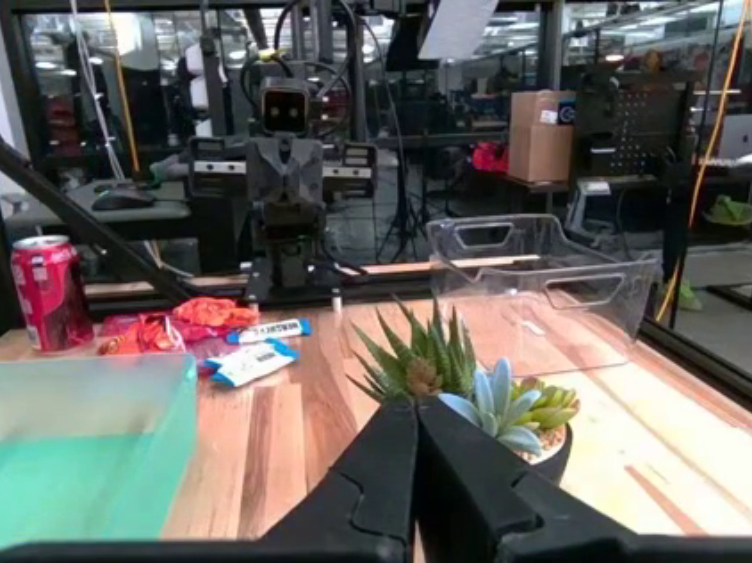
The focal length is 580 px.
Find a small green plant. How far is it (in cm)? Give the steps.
Location: (426, 367)
Edge pixels: (369, 353), (471, 346)
Span in the image = sqrt((471 - 369)**2 + (353 - 346)**2) = 102 px
Physical span ~ 6.5 cm
Depth = focal length * physical span / span in the image = 580 * 6.5 / 102 = 37.0 cm
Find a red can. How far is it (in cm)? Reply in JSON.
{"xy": [45, 259], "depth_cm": 59.5}
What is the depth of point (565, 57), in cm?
343.8
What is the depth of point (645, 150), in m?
2.391
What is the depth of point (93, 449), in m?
0.452
